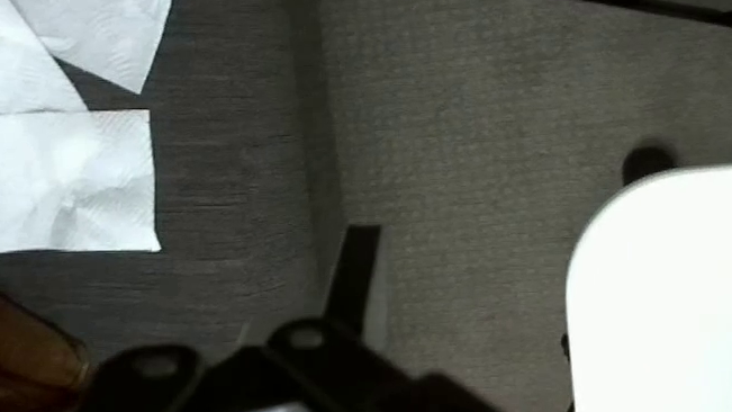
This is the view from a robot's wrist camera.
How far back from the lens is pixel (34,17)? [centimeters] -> Maybe 93.0 cm.
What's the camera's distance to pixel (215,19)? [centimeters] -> Roughly 89.1 cm from the viewpoint.
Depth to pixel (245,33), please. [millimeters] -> Roughly 907 mm.
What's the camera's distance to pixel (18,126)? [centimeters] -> Close to 96.4 cm.
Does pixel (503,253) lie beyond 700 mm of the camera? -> Yes
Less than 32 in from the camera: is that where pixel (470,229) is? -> No
